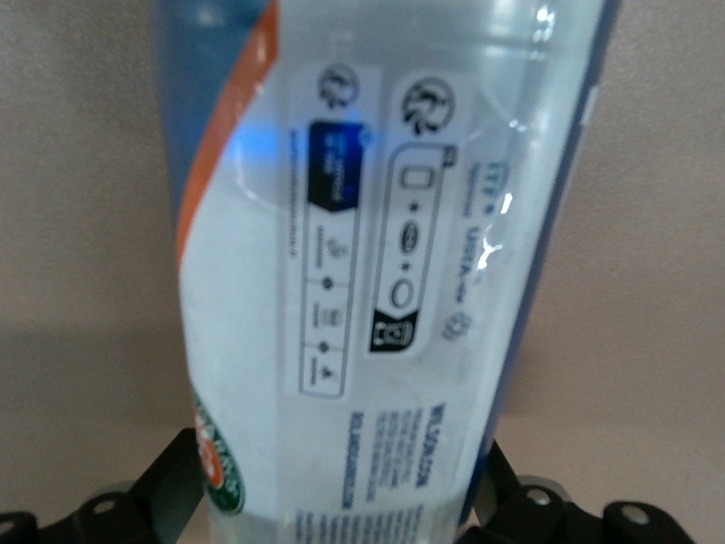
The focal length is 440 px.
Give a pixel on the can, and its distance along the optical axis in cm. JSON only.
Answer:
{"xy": [373, 262], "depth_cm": 7.2}

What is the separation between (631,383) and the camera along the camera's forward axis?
0.144m

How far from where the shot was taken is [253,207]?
0.226ft

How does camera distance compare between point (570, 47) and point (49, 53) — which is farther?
point (49, 53)

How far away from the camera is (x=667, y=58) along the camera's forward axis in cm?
10.0

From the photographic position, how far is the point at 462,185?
7.0 cm

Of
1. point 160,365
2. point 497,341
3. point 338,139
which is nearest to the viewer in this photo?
point 338,139

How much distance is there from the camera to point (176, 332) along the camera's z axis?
0.462 feet

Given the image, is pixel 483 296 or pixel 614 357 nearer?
pixel 483 296

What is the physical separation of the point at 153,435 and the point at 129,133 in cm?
11.0

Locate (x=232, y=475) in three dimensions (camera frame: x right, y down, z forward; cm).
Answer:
(-2.8, 4.3, 9.3)

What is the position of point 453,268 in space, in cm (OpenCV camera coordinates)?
(1.5, -0.1, 7.6)

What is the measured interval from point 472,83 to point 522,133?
13mm

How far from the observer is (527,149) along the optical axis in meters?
0.074

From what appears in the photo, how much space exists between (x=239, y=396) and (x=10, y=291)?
100 millimetres

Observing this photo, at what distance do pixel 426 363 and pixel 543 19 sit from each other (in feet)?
0.197

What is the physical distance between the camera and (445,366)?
8.3cm

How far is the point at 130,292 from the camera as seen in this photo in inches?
5.23
